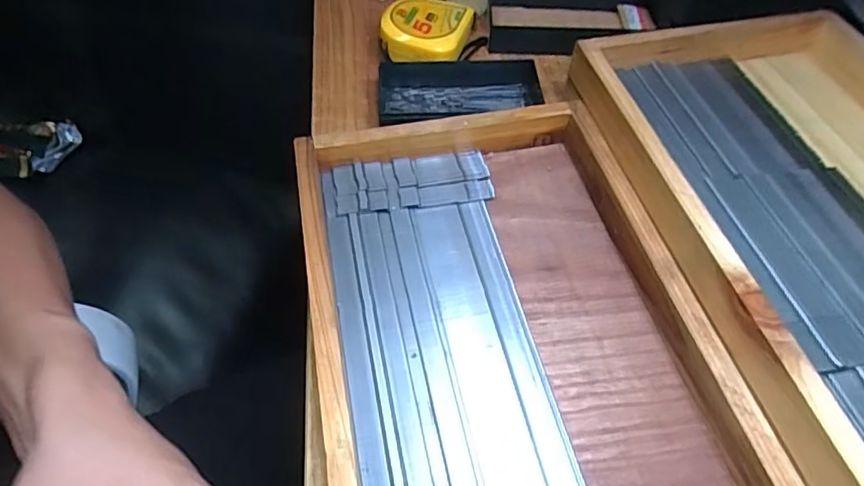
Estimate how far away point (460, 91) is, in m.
0.40
